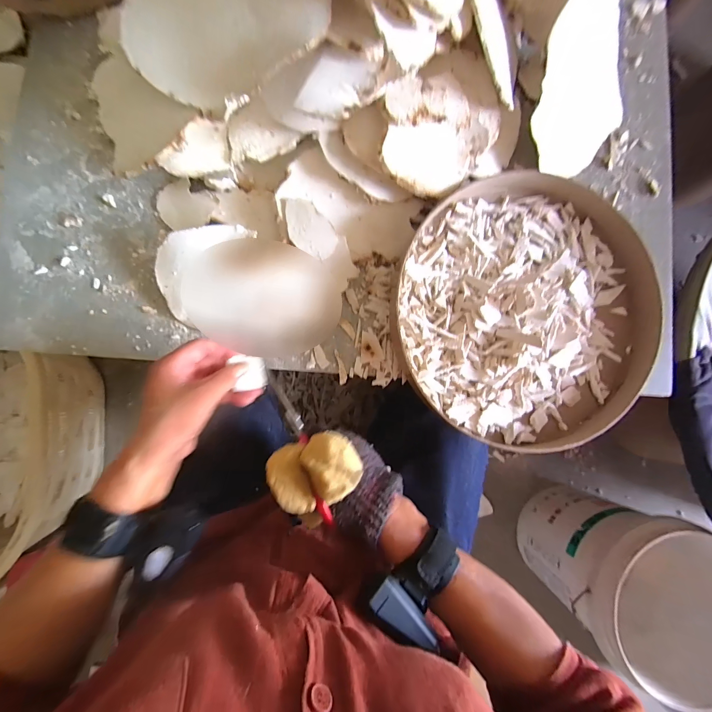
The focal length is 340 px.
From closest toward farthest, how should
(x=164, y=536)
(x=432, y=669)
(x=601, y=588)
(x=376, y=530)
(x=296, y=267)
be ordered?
(x=432, y=669) < (x=164, y=536) < (x=376, y=530) < (x=296, y=267) < (x=601, y=588)

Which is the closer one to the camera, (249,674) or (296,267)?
(249,674)

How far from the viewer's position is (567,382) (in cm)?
39.6

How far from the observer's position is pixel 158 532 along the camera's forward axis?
0.271 m

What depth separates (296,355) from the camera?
0.397m

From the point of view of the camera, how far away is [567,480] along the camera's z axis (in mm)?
918

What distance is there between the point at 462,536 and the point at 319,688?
26.5 cm

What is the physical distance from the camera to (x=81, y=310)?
15.24 inches

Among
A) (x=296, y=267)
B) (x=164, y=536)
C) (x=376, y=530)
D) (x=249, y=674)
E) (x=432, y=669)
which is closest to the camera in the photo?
(x=249, y=674)

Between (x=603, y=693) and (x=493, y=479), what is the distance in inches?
27.31

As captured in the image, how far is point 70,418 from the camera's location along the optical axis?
76.7 cm

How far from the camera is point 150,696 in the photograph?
16.8 centimetres

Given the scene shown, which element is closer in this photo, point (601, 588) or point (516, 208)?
point (516, 208)

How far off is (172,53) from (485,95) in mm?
315

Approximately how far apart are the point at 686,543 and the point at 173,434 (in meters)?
0.892

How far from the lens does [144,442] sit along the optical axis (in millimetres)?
273

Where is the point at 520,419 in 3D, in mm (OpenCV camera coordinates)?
(190, 73, 392)

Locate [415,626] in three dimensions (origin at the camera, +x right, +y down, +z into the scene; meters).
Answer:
(0.049, 0.222, 0.279)

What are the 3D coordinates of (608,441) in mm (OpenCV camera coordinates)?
(652, 221, 874)

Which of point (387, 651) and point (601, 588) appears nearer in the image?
point (387, 651)

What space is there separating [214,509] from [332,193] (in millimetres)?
376

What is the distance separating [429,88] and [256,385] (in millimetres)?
346

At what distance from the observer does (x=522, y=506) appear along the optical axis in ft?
2.899
